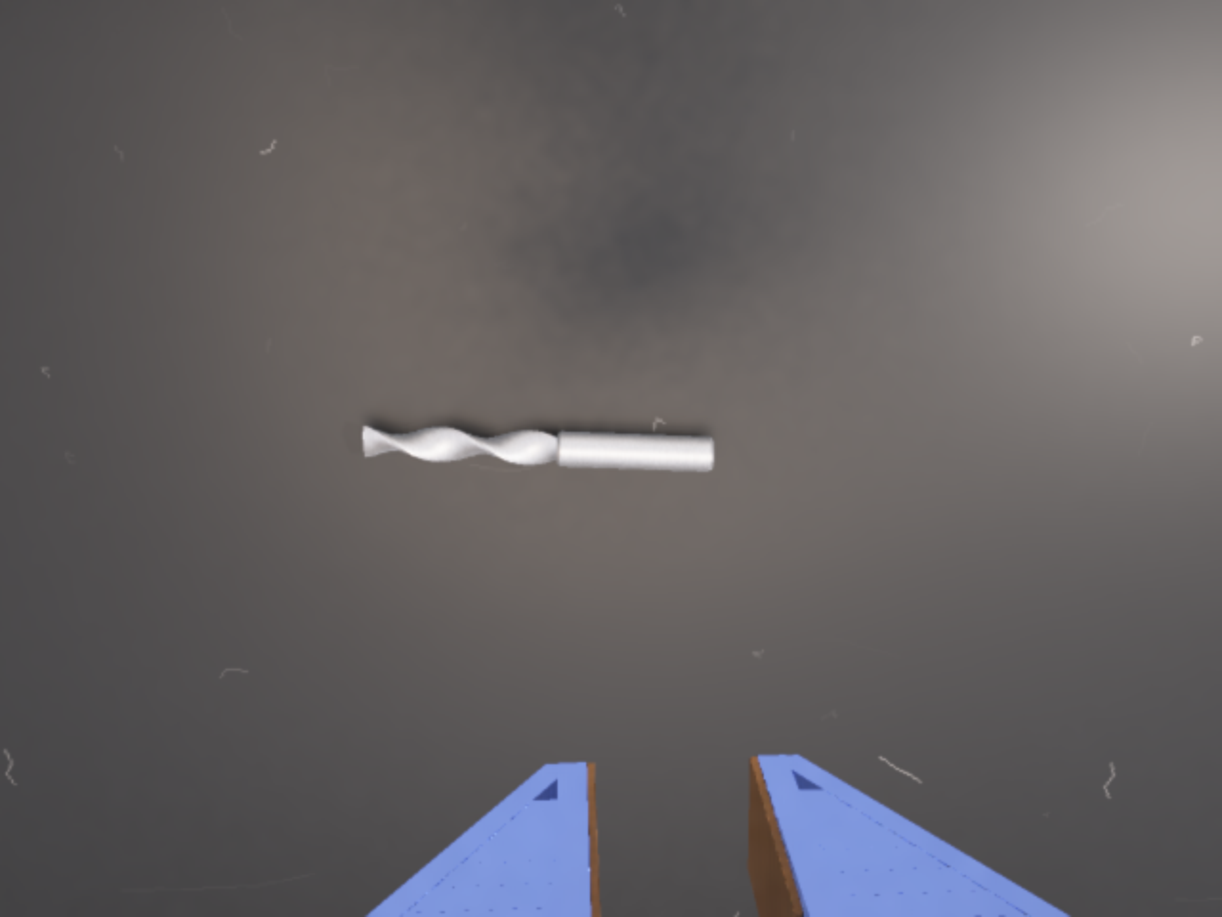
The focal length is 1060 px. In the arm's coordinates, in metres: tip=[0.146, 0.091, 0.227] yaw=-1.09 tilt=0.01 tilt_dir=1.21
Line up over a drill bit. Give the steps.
Drill bit: at (552, 447)
Where the gripper would land: (614, 398)
Error right in the image ≈ -0.020 m
Error up in the image ≈ -0.013 m
Image right, in the arm's axes = (cos(yaw), sin(yaw)) = (cos(-1.09), sin(-1.09)) = (0.462, -0.887)
Image up, in the arm's axes = (-sin(yaw), cos(yaw)) = (0.887, 0.462)
Move = error right × image right + error up × image up = -0.020 × (0.462, -0.887) + (-0.013) × (0.887, 0.462) = (-0.021, 0.012) m
New position = tip + move = (0.146, 0.091) + (-0.021, 0.012) = (0.125, 0.103) m
Length of the move = √((-0.021)² + 0.012²) = 0.024 m
Lined up already (within 0.02 m)? 0.024 ≥ 0.02, so no
